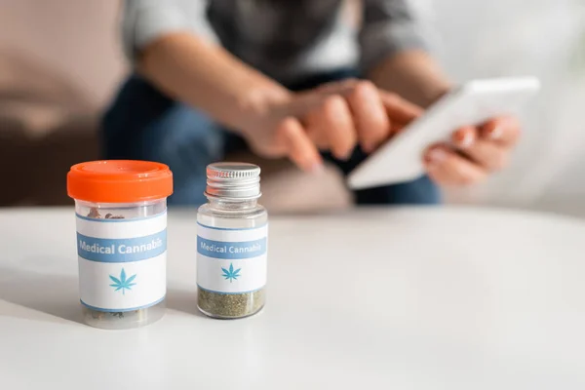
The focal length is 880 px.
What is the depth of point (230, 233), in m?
0.445
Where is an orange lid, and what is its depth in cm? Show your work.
Location: (119, 181)
Edges: (67, 181), (172, 180)
Size in pixels = √((172 - 67)² + (181 - 180)²) = 105 px
Physical size ≈ 5.0 cm
Depth = focal length × physical size / size in pixels = 880 × 5.0 / 105 = 41.9 cm
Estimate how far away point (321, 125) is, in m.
0.634
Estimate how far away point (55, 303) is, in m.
0.477
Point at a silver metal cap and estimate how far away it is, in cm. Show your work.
Location: (233, 180)
Edges: (207, 179), (259, 181)
Size in pixels = √((259 - 207)² + (181 - 179)²) = 52 px
Physical size ≈ 2.7 cm
Depth = focal length × physical size / size in pixels = 880 × 2.7 / 52 = 45.7 cm
